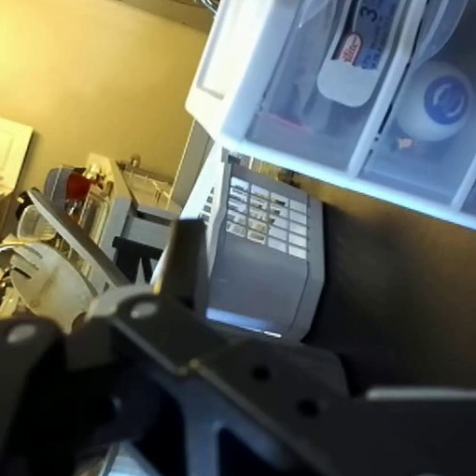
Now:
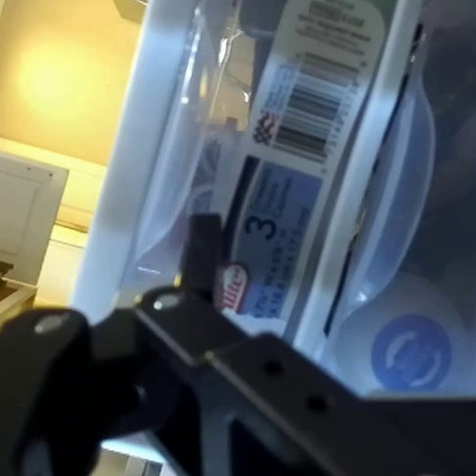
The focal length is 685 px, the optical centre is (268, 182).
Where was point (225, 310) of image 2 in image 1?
[345, 63]
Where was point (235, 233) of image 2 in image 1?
[354, 15]
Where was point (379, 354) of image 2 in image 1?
[429, 95]
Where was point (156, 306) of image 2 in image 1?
on the gripper
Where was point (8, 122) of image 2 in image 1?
out of view
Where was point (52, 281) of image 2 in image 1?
out of view
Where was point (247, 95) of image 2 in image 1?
out of view
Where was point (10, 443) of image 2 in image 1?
on the gripper
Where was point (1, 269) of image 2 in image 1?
out of view
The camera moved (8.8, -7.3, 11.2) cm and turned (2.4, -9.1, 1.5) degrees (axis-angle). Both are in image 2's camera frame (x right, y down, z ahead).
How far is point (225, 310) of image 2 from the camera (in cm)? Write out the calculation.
In image 1: (345, 63)
Lens distortion: small
Without the rotation = (345, 63) rotated by (-2.4, 9.1, -1.5) degrees = (454, 86)
Shift in x = 454 - 225 = 229 px
Pixels from centre = 454 - 268 = 186 px
Depth = (focal length · move right - pixels from centre · move ahead) / shift = (685 · 8.8 - 186 · 11.2) / 229 = (6028 - 2083.2) / 229 = 3944.8 / 229 = 17.2 cm
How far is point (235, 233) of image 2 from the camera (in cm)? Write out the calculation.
In image 1: (354, 15)
Lens distortion: small
Without the rotation = (354, 15) rotated by (-2.4, 9.1, -1.5) degrees = (462, 37)
Shift in x = 462 - 235 = 227 px
Pixels from centre = 462 - 268 = 194 px
Depth = (focal length · move right - pixels from centre · move ahead) / shift = (685 · 8.8 - 194 · 11.2) / 227 = (6028 - 2172.8) / 227 = 3855.2 / 227 = 17.0 cm
